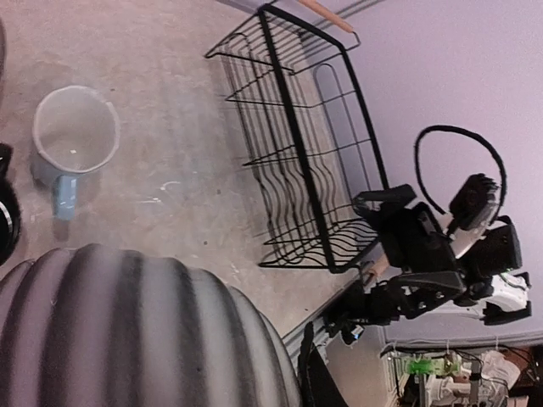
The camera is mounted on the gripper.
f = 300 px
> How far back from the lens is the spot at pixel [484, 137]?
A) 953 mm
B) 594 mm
B
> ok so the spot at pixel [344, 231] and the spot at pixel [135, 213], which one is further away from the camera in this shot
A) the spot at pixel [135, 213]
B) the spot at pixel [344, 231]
B
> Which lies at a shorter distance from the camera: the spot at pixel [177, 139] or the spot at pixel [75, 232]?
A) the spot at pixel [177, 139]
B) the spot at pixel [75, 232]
B
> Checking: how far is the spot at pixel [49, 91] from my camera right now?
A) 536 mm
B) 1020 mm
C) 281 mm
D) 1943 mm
C
